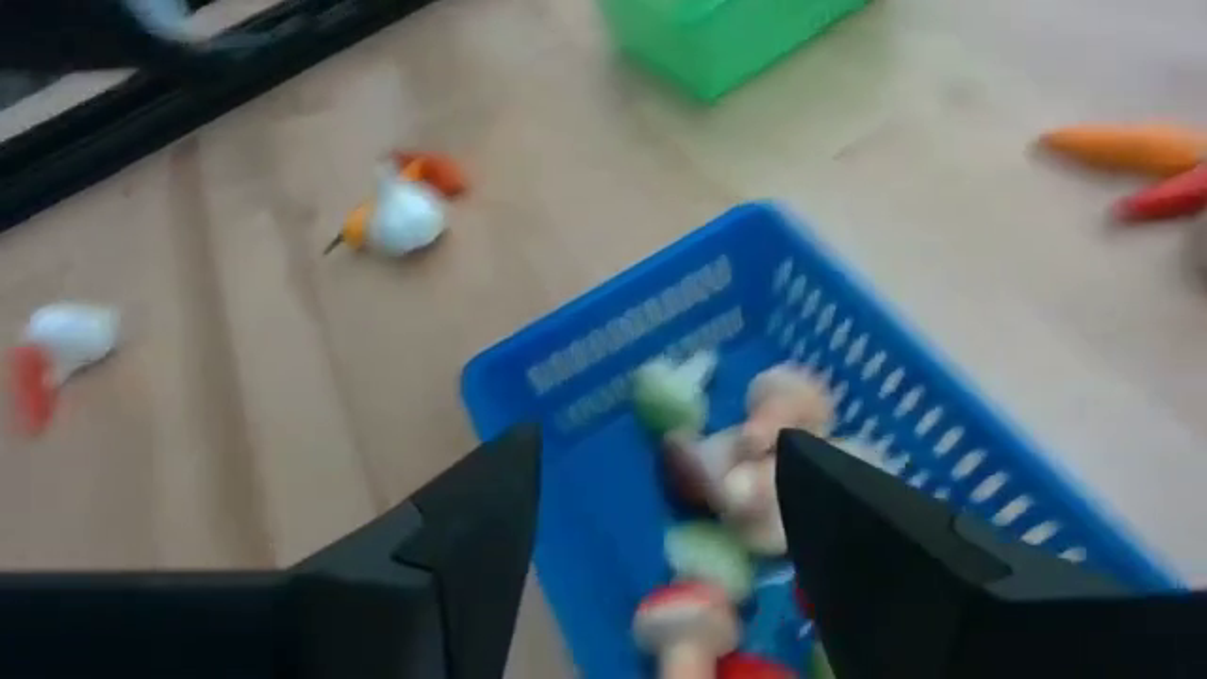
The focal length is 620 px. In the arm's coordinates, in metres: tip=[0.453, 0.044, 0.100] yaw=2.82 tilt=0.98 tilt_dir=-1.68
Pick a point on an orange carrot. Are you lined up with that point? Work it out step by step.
Orange carrot: at (1155, 149)
Where the gripper would land if lowered straight down: (729, 560)
Offset right in the picture ≈ 0.169 m
Offset up in the picture ≈ 0.139 m
Picture right, in the arm's axes = (cos(yaw), sin(yaw)) = (cos(2.82), sin(2.82)) = (-0.949, 0.316)
Picture up, in the arm's axes = (-sin(yaw), cos(yaw)) = (-0.316, -0.949)
Move = offset right × picture right + offset up × picture up = 0.169 × (-0.949, 0.316) + 0.139 × (-0.316, -0.949) = (-0.204, -0.079) m
Goal = tip + move = (0.453, 0.044) + (-0.204, -0.079) = (0.249, -0.035) m
Distance to move = √((-0.204)² + (-0.079)²) = 0.219 m
Lined up (within 0.02 m)? 0.219 ≥ 0.02, so no
